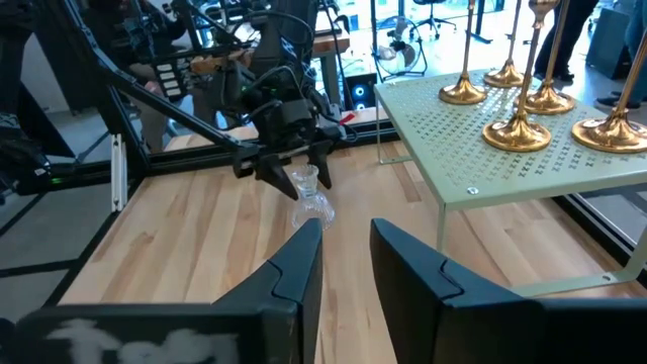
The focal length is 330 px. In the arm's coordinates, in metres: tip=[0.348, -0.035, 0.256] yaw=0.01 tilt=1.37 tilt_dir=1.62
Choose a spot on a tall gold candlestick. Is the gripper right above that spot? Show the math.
Tall gold candlestick: pixel (612, 134)
Spot straight below the gripper: below the picture
Offset right in the picture ≈ 0.260 m
Offset up in the picture ≈ 0.210 m
Picture right, in the arm's axes = (cos(yaw), sin(yaw)) = (cos(0.01), sin(0.01)) = (1.000, 0.010)
Picture up, in the arm's axes = (-sin(yaw), cos(yaw)) = (-0.010, 1.000)
Move = offset right * picture right + offset up * picture up = 0.260 * (1.000, 0.010) + 0.210 * (-0.010, 1.000) = (0.258, 0.213) m
Target = tip + move = (0.348, -0.035) + (0.258, 0.213) = (0.606, 0.178) m
Length of the move = sqrt(0.258^2 + 0.213^2) = 0.335 m
Lined up (within 0.02 m)? 0.335 >= 0.02, so no
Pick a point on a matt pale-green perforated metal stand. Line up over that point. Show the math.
Matt pale-green perforated metal stand: pixel (479, 176)
Spot straight below the gripper: below the picture
Offset right in the picture ≈ 0.124 m
Offset up in the picture ≈ 0.186 m
Picture right, in the arm's axes = (cos(yaw), sin(yaw)) = (cos(0.01), sin(0.01)) = (1.000, 0.010)
Picture up, in the arm's axes = (-sin(yaw), cos(yaw)) = (-0.010, 1.000)
Move = offset right * picture right + offset up * picture up = 0.124 * (1.000, 0.010) + 0.186 * (-0.010, 1.000) = (0.122, 0.187) m
Target = tip + move = (0.348, -0.035) + (0.122, 0.187) = (0.470, 0.152) m
Length of the move = sqrt(0.122^2 + 0.187^2) = 0.223 m
Lined up before the move (within 0.02 m)? 0.223 >= 0.02, so no
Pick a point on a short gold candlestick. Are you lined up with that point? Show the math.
Short gold candlestick: pixel (547, 102)
Spot straight below the gripper: below the picture
Offset right in the picture ≈ 0.250 m
Offset up in the picture ≈ 0.303 m
Picture right, in the arm's axes = (cos(yaw), sin(yaw)) = (cos(0.01), sin(0.01)) = (1.000, 0.010)
Picture up, in the arm's axes = (-sin(yaw), cos(yaw)) = (-0.010, 1.000)
Move = offset right * picture right + offset up * picture up = 0.250 * (1.000, 0.010) + 0.303 * (-0.010, 1.000) = (0.247, 0.305) m
Target = tip + move = (0.348, -0.035) + (0.247, 0.305) = (0.595, 0.270) m
Length of the move = sqrt(0.247^2 + 0.305^2) = 0.392 m
Lined up (within 0.02 m)? 0.392 >= 0.02, so no
